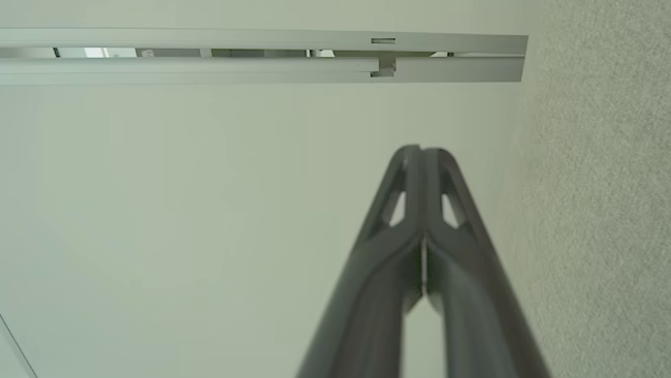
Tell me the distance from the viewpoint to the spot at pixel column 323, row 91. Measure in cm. 72.2 cm
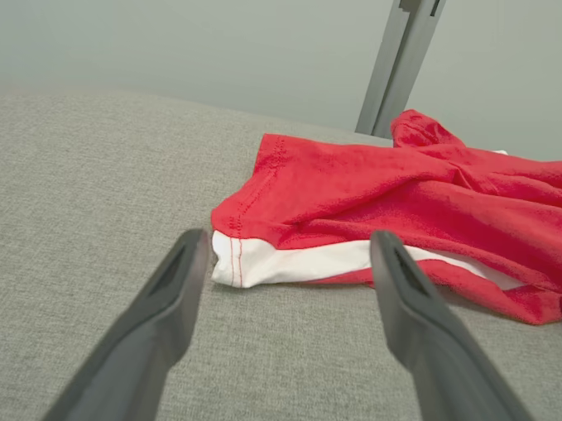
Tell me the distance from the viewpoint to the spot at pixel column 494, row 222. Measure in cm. 24.7 cm
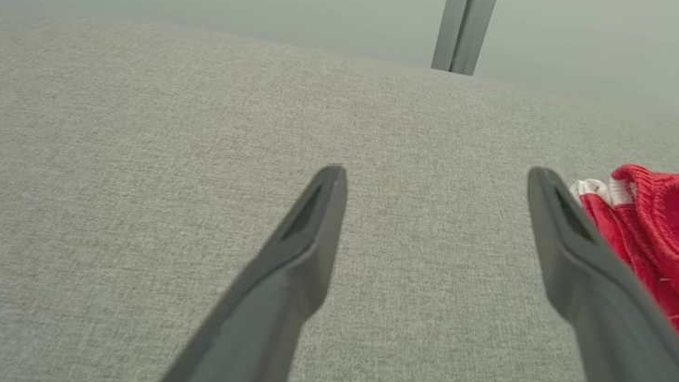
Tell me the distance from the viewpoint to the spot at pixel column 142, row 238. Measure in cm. 23.3 cm
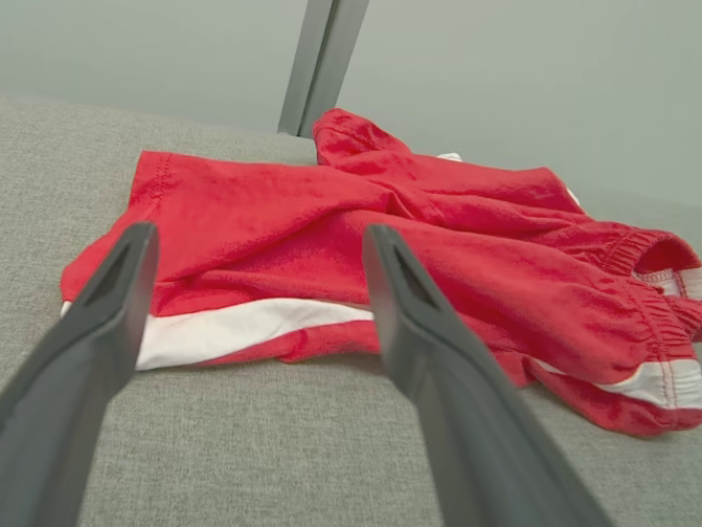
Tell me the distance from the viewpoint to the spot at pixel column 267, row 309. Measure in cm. 23.1 cm
